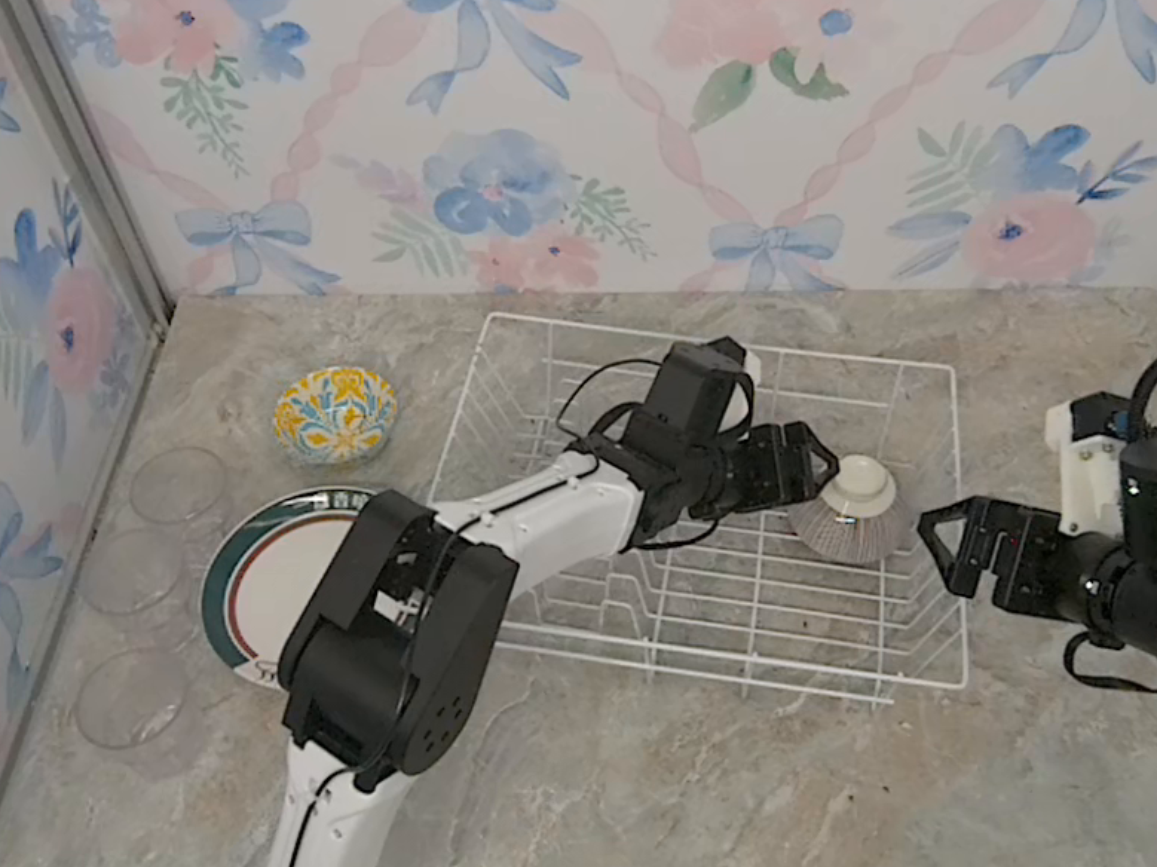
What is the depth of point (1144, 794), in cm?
88.9
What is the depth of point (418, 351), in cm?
119.3
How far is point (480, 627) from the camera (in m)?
0.57
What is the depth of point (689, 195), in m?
1.15
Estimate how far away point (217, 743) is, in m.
0.92
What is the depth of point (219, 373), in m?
1.18
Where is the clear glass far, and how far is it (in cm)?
(176, 487), 106.3 cm
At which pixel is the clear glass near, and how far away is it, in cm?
(700, 659), 87.2 cm
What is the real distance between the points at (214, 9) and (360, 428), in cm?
40.6
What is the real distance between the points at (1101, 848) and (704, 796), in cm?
31.0
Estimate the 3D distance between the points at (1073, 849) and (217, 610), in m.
0.72
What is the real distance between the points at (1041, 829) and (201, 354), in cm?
93.7
